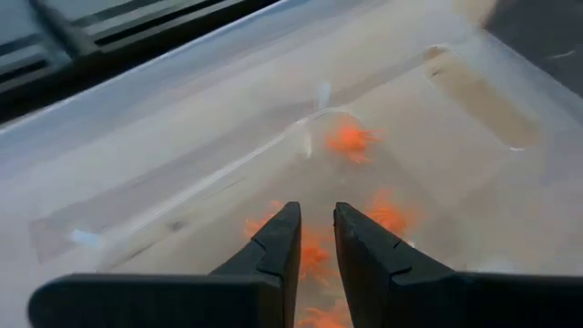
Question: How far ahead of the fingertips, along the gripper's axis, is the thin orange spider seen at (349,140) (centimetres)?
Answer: 7.9cm.

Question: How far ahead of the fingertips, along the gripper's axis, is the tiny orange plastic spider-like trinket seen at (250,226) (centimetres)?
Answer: 4.0cm.

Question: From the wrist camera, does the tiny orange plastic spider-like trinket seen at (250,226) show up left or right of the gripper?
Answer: Left.

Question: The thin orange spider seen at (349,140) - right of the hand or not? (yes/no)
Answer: Yes.

